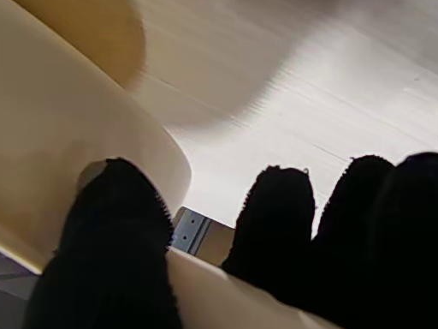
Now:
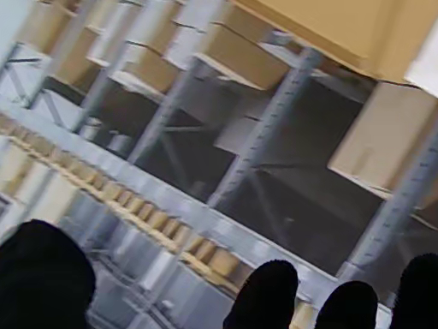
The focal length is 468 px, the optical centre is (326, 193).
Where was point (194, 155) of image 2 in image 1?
out of view
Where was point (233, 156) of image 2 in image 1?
out of view
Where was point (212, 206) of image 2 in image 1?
out of view
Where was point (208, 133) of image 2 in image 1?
out of view
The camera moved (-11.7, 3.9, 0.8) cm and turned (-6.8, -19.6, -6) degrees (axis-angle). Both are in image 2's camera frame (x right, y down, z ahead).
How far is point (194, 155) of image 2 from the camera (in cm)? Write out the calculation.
Same point in image 1: out of view, so can't triangulate
Depth by eye ≈ 66.9 cm
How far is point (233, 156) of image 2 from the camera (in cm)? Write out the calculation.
Same point in image 1: out of view, so can't triangulate
Depth by eye ≈ 66.0 cm
